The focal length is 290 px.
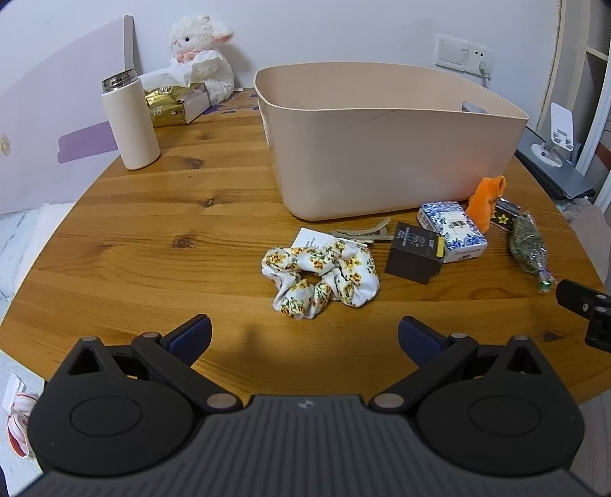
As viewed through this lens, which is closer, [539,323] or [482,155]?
[539,323]

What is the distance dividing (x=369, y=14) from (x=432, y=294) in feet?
2.110

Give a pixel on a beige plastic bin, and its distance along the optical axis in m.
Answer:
(389, 141), 0.204 m

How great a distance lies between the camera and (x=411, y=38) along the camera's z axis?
0.517 metres

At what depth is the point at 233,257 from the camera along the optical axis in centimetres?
24.6

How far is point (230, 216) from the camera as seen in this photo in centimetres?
28.5

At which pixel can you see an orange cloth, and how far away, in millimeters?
(485, 201), 240 millimeters

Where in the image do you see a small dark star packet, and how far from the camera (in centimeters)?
(503, 215), 25.7 centimeters

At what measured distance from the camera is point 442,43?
50.6 centimetres

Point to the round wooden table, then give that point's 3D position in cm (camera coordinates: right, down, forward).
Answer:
[172, 237], at (-13.7, -1.1, 26.6)

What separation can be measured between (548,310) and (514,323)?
0.052 m

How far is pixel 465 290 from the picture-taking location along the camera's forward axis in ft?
0.704

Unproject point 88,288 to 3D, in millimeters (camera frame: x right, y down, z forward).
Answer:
(-219, 40, 221)

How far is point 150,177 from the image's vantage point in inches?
13.90

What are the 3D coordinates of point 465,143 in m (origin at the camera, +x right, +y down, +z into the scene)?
(0.144, -0.095, 0.218)

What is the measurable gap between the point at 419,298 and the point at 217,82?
0.594m

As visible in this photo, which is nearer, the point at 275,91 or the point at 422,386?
the point at 422,386

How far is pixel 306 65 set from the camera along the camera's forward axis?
1.031 ft

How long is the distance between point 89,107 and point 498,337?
0.968 metres

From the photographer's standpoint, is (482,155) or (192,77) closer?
(482,155)

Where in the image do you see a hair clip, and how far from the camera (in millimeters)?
[363, 234], 249 millimeters

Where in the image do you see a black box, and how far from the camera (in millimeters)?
(414, 258), 208 millimeters

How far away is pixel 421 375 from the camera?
2.74 inches
